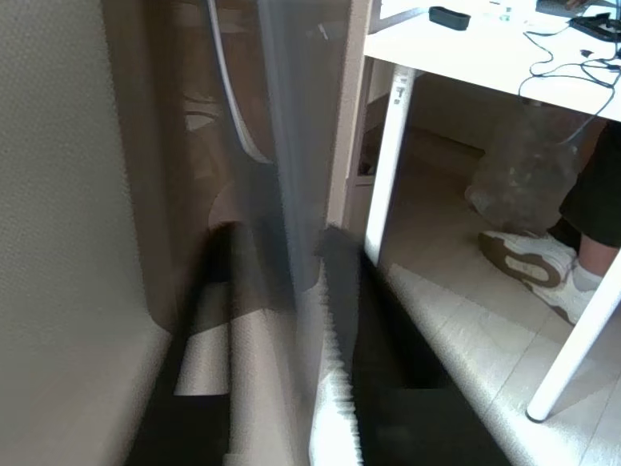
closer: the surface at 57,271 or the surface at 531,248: surface at 57,271
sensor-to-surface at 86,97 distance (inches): 6.1
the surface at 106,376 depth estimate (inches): 8.5
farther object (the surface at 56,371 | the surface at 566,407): surface at 566,407
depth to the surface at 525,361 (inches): 53.0
